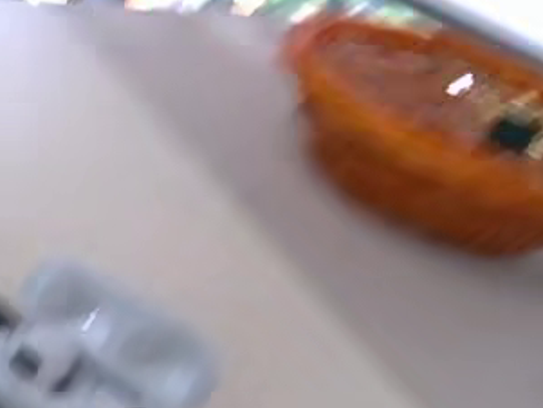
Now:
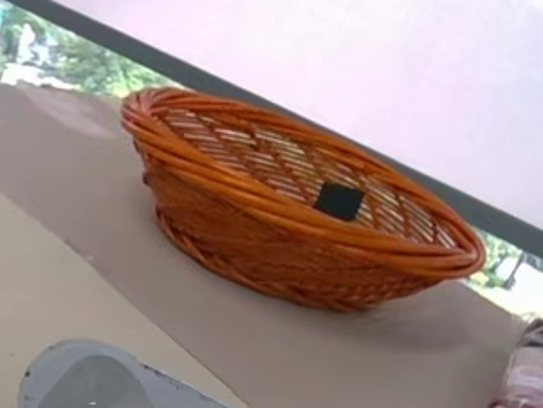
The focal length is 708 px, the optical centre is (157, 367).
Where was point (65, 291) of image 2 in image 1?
[207, 222]
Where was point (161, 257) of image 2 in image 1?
[307, 190]
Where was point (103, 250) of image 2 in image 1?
[251, 181]
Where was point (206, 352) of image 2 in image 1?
[332, 288]
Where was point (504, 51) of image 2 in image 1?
out of view
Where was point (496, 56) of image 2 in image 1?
out of view
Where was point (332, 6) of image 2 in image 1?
out of view
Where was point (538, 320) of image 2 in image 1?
out of view
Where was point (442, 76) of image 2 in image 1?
out of view
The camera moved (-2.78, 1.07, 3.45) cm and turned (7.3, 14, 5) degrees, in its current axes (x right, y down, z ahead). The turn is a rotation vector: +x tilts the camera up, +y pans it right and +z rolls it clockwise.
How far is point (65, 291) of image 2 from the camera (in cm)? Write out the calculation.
Same point in image 1: (207, 222)
Lens distortion: small
Without the rotation = (207, 222) rotated by (-7.3, -14, -5) degrees = (24, 317)
Shift in x = 24 − 65 = -41 px
Pixels from centre = 24 − 157 = -133 px
Depth = (focal length × move right − pixels from centre × move ahead) / shift = (708 × (-2.78) − (-133) × 3.45) / (-41) = (-1968.24 − (-458.85)) / (-41) = -1509.39 / (-41) = 36.8 cm
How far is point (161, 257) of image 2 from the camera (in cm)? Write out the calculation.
Same point in image 1: (307, 190)
Lens distortion: small
Without the rotation = (307, 190) rotated by (-7.3, -14, -5) degrees = (119, 282)
Shift in x = 119 − 161 = -42 px
Pixels from centre = 119 − 157 = -38 px
Depth = (focal length × move right − pixels from centre × move ahead) / shift = (708 × (-2.78) − (-38) × 3.45) / (-42) = (-1968.24 − (-131.1)) / (-42) = -1837.14 / (-42) = 43.7 cm
